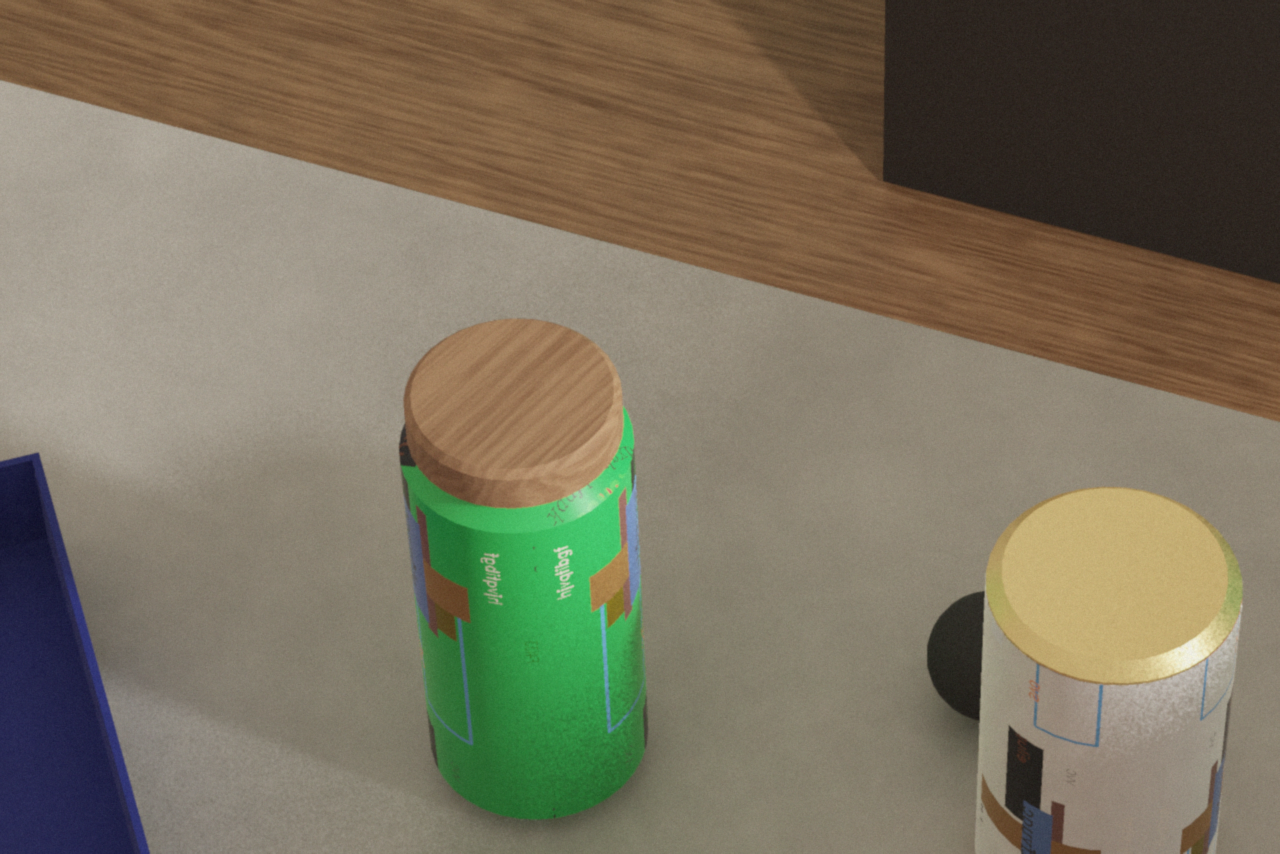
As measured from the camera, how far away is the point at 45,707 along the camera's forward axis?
127.3 cm

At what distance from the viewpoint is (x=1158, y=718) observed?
1137mm

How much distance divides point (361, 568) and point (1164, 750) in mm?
276

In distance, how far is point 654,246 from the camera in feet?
8.433

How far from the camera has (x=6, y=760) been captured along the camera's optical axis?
1261 mm

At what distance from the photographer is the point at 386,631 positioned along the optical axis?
4.252 feet

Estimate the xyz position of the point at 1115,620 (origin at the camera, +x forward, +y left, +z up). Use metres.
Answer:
(1.133, -0.121, -0.049)

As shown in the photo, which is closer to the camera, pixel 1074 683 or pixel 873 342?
pixel 1074 683

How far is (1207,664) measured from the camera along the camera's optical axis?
1132 millimetres

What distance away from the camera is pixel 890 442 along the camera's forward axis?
4.393 feet

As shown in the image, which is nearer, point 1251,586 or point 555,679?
point 555,679

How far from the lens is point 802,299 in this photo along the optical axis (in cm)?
138.0

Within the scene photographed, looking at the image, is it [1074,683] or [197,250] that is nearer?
[1074,683]

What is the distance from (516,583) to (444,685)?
0.061 m

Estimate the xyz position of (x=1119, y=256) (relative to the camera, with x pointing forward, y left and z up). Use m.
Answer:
(2.553, -0.275, 0.098)

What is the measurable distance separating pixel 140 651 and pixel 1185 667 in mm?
329

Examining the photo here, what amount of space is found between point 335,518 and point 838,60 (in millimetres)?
1382
